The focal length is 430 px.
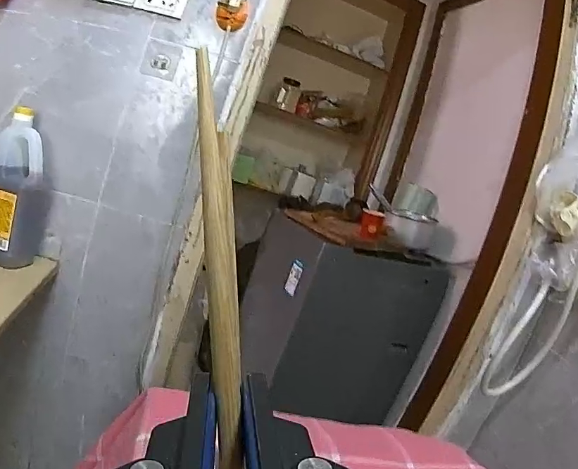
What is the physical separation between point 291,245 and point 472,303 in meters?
0.59

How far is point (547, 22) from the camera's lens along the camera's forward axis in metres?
0.92

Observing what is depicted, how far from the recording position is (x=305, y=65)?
2.07 metres

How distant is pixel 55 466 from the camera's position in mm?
765

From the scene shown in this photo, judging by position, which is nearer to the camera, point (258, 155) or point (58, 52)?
point (58, 52)

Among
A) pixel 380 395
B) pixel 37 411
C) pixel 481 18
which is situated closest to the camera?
pixel 37 411

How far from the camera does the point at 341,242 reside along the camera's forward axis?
3.974 feet

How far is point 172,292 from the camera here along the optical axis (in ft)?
2.48

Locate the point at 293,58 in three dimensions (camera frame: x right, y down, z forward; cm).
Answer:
(4.2, -88.3, 204.5)

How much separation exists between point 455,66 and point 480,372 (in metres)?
1.32

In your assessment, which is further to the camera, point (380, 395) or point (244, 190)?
point (244, 190)

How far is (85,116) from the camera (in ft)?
2.11

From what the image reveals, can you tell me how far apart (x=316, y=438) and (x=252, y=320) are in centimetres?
108.0

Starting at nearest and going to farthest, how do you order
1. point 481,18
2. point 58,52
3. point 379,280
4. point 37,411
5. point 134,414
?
point 134,414, point 58,52, point 37,411, point 379,280, point 481,18

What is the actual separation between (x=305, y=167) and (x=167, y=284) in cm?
144.6

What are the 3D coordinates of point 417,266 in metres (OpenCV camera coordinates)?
(0.397, 0.091, 1.297)

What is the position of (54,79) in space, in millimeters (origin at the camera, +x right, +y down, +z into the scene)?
(-379, -272, 616)

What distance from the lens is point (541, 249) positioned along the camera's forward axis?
0.86 metres

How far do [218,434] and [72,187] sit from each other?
26.55 inches

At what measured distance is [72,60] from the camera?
2.023ft

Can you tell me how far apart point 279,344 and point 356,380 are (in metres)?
0.29

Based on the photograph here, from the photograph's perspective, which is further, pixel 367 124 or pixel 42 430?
pixel 367 124

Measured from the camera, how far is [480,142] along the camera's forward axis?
142.0 centimetres
